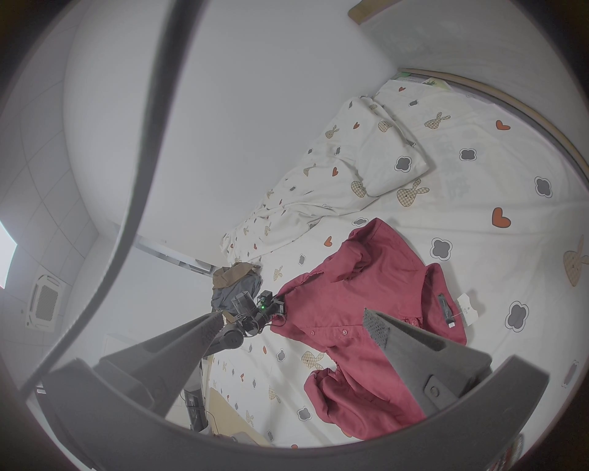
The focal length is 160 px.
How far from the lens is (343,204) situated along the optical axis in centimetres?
48.0

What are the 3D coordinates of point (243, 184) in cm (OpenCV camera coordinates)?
(-39.4, -39.8, 116.7)

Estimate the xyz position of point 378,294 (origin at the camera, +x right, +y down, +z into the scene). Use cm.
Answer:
(17.6, 12.4, 29.8)

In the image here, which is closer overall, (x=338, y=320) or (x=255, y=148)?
(x=338, y=320)

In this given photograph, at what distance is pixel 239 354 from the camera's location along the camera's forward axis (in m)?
0.717

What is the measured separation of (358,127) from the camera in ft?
1.764

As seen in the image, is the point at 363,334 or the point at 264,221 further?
the point at 264,221

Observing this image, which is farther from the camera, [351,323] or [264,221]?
[264,221]

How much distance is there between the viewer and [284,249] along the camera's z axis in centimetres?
77.5

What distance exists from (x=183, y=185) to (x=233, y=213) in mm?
512

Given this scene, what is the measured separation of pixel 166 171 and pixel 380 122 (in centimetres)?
149.2

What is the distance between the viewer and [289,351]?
0.459 metres

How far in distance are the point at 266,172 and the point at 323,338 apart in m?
1.051

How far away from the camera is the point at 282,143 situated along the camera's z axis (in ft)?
2.988

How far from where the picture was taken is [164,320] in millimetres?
2206

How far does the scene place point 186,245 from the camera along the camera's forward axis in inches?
77.06

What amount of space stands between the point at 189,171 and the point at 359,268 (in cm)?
134.9

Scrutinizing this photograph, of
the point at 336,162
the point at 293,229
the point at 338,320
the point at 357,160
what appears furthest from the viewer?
the point at 293,229

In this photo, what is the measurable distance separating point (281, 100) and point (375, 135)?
613 millimetres

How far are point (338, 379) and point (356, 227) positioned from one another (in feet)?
1.306

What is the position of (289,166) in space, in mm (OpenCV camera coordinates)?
(-34, -472, 1030)

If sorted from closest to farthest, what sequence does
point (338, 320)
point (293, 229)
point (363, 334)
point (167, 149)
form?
point (363, 334), point (338, 320), point (293, 229), point (167, 149)

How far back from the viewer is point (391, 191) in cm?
39.1
